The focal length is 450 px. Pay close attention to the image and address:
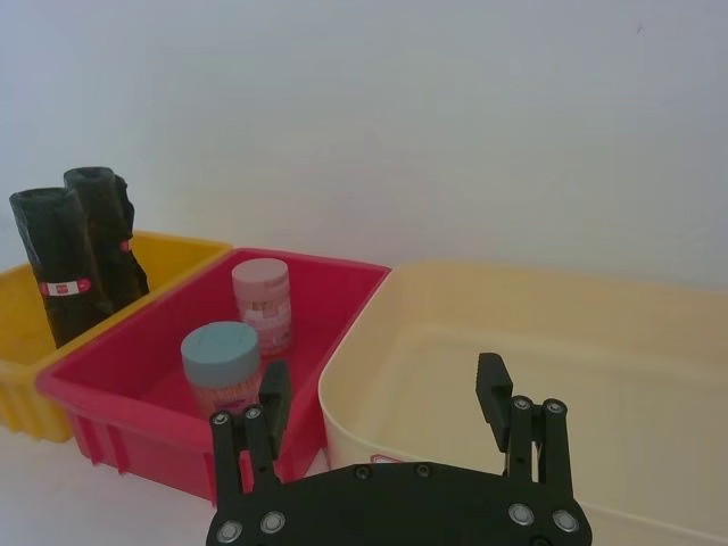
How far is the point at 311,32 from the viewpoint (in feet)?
1.419

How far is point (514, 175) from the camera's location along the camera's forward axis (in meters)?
0.431

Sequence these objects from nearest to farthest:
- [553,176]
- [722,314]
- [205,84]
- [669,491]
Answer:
[669,491] → [722,314] → [553,176] → [205,84]

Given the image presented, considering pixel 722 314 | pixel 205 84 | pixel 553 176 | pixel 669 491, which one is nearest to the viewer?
pixel 669 491

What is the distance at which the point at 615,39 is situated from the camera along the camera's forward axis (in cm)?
34.7

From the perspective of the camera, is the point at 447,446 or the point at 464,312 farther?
the point at 464,312

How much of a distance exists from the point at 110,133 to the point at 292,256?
1.115ft

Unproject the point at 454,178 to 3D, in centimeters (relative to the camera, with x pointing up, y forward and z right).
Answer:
(9.7, 45.4, 9.5)

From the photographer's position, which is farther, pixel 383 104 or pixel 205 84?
pixel 205 84

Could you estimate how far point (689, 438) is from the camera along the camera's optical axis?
0.322 meters

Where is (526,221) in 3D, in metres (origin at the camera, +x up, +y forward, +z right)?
(0.052, 0.449, 0.166)

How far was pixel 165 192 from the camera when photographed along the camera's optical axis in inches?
24.19

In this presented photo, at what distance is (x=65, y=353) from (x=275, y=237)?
0.298 metres

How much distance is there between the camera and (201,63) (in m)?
0.498

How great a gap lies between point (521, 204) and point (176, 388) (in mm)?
362

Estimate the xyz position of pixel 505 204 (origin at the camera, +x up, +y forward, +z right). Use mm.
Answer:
(69, 448, 145)

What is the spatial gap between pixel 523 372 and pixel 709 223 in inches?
8.18

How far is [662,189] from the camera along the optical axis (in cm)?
38.9

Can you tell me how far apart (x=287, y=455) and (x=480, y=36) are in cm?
36.0

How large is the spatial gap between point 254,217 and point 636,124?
0.420 metres

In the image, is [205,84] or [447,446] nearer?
[447,446]

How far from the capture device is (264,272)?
0.396m

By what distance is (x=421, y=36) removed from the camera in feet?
1.298
